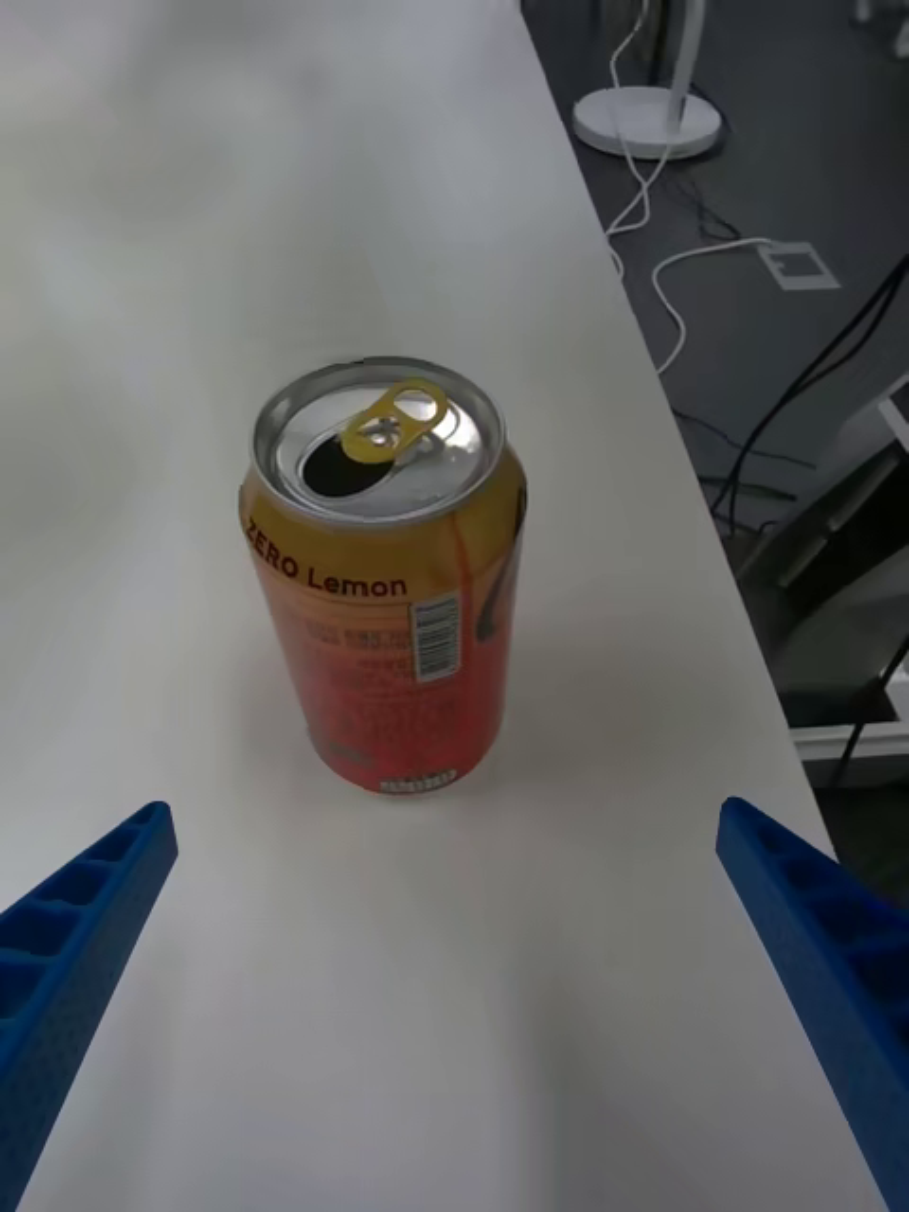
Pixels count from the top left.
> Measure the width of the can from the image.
0.060 metres
